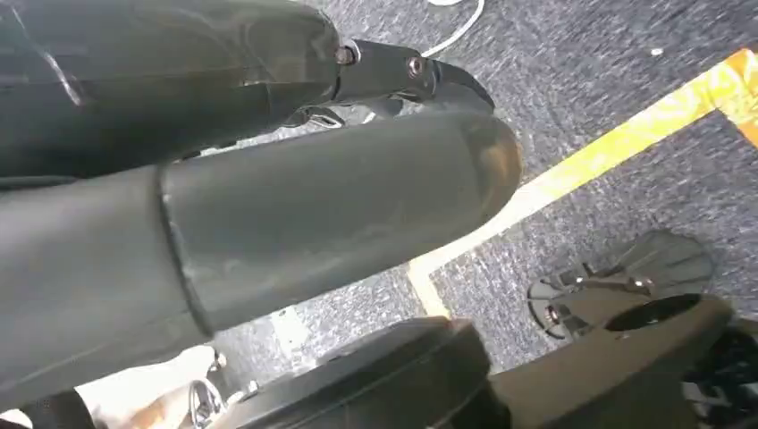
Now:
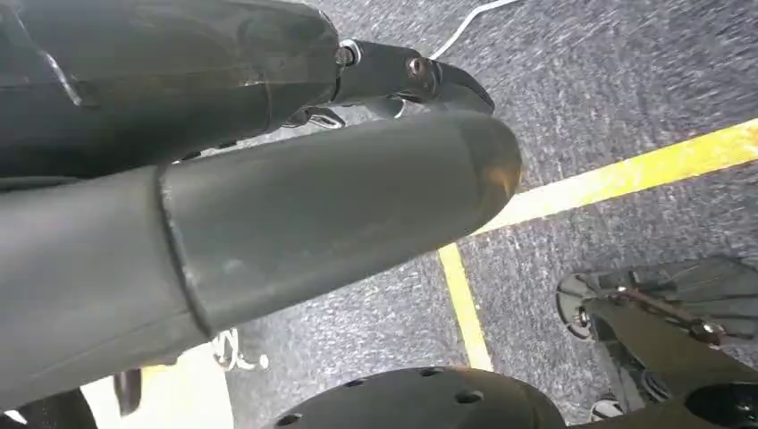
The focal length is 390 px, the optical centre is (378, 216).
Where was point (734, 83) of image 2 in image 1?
[618, 88]
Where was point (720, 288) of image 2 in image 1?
[661, 259]
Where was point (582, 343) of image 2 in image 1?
[563, 343]
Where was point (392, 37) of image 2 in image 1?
hidden
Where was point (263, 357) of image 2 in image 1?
out of view
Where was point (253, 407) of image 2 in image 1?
out of view
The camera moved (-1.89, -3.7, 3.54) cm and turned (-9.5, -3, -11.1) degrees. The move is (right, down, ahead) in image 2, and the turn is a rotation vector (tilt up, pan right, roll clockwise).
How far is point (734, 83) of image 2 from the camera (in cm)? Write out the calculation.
Match in image 1: (618, 88)
Lens distortion: small
Corrected for the turn = (618, 88) rotated by (9.5, 3, 11.1) degrees = (693, 63)
Parallax in x = 693 - 734 = -41 px
Pixels from centre = 693 - 378 = 315 px
Depth = (focal length * move right - pixels from centre * move ahead) / parallax = (390 * (-1.89) - 315 * 3.54) / (-41) = (-737.1 - 1115.1) / (-41) = -1852.2 / (-41) = 45.2 cm
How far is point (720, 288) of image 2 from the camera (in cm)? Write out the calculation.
Match in image 1: (661, 259)
Lens distortion: small
Corrected for the turn = (661, 259) rotated by (9.5, 3, 11.1) degrees = (680, 252)
Parallax in x = 680 - 720 = -40 px
Pixels from centre = 680 - 378 = 302 px
Depth = (focal length * move right - pixels from centre * move ahead) / parallax = (390 * (-1.89) - 302 * 3.54) / (-40) = (-737.1 - 1069.08) / (-40) = -1806.18 / (-40) = 45.2 cm
